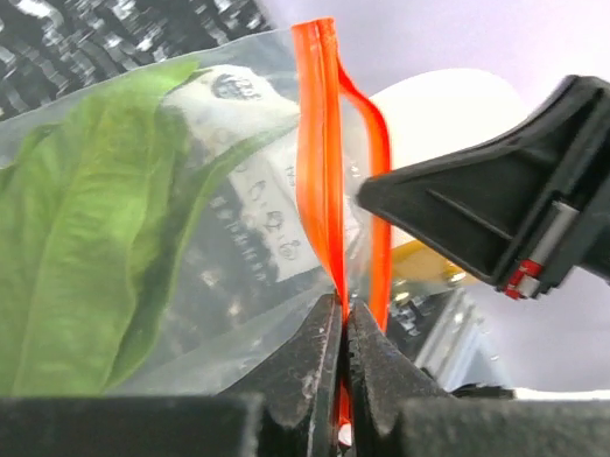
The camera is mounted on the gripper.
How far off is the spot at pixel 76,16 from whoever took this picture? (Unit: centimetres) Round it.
Estimated at 50cm.
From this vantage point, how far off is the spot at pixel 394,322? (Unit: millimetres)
Looks like 670mm.
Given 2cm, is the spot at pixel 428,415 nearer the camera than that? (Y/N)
N
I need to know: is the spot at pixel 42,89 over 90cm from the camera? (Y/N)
N
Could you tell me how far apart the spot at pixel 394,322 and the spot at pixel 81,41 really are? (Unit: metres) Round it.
0.48m
